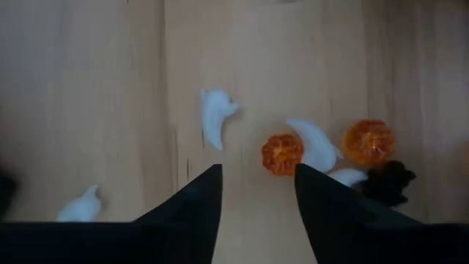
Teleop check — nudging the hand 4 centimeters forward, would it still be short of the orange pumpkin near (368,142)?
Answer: no
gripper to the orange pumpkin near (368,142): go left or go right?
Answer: right
